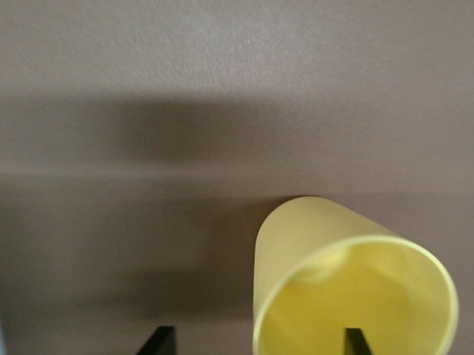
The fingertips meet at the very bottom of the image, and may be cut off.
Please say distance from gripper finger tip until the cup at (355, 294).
approximately 56 mm
